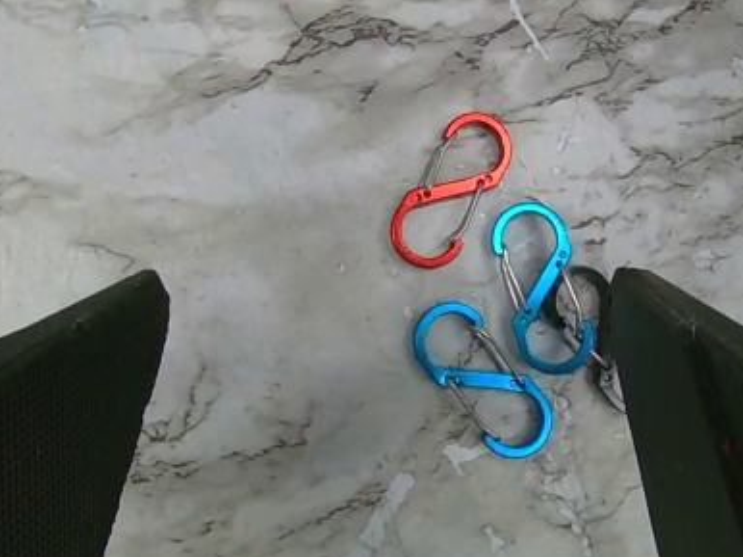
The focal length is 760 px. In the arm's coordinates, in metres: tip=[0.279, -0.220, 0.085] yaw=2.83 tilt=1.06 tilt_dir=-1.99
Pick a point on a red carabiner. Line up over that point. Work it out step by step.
Red carabiner: at (428, 191)
Going straight down, the gripper lands at: (347, 300)
Gap right in the picture: about 0.023 m
Gap up in the picture: about 0.033 m
Picture right, in the arm's axes = (cos(yaw), sin(yaw)) = (cos(2.83), sin(2.83)) = (-0.952, 0.307)
Picture up, in the arm's axes = (-sin(yaw), cos(yaw)) = (-0.307, -0.952)
Move = gap right * picture right + gap up * picture up = 0.023 * (-0.952, 0.307) + 0.033 * (-0.307, -0.952) = (-0.032, -0.024) m
Goal = tip + move = (0.279, -0.220) + (-0.032, -0.024) = (0.247, -0.244) m
Distance to move = sqrt((-0.032)^2 + (-0.024)^2) = 0.040 m
Lined up already (within 0.02 m)? 0.040 >= 0.02, so no
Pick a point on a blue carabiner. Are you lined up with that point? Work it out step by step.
Blue carabiner: at (505, 380)
Going straight down, the gripper lands at: (347, 300)
Gap right in the picture: about 0.046 m
Gap up in the picture: about -0.023 m
Picture right, in the arm's axes = (cos(yaw), sin(yaw)) = (cos(2.83), sin(2.83)) = (-0.952, 0.307)
Picture up, in the arm's axes = (-sin(yaw), cos(yaw)) = (-0.307, -0.952)
Move = gap right * picture right + gap up * picture up = 0.046 * (-0.952, 0.307) + (-0.023) * (-0.307, -0.952) = (-0.037, 0.036) m
Goal = tip + move = (0.279, -0.220) + (-0.037, 0.036) = (0.242, -0.184) m
Distance to move = sqrt((-0.037)^2 + 0.036^2) = 0.052 m
Lined up (within 0.02 m)? 0.052 >= 0.02, so no
